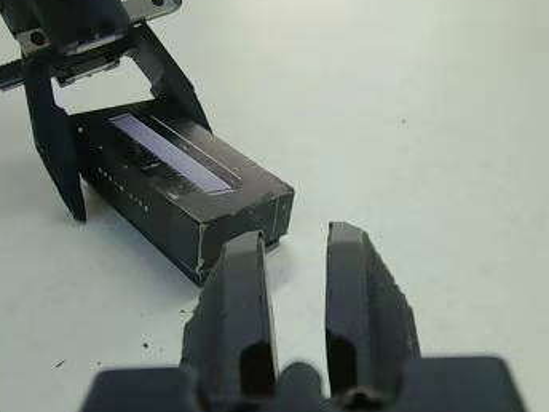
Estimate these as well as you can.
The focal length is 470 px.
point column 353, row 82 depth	35.4cm
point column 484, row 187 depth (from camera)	26.0cm
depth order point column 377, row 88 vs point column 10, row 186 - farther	Point column 377, row 88
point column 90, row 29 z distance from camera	23.6cm
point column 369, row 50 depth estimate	39.7cm
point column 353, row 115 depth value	31.9cm
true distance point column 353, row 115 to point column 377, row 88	4.3cm
